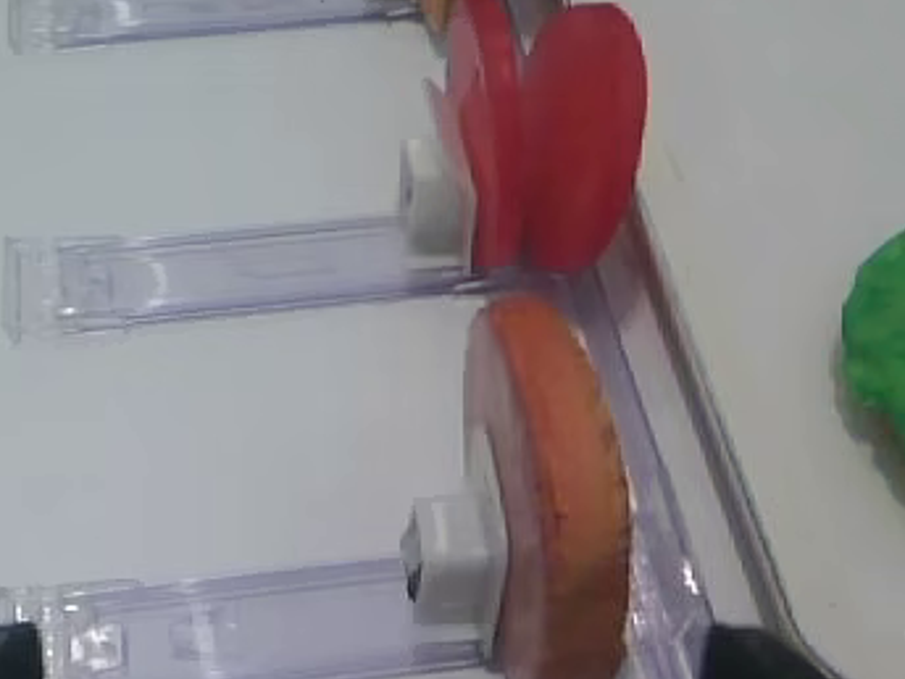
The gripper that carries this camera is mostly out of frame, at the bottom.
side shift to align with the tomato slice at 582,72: Right by 6.4 cm
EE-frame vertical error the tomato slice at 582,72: Up by 1.7 cm
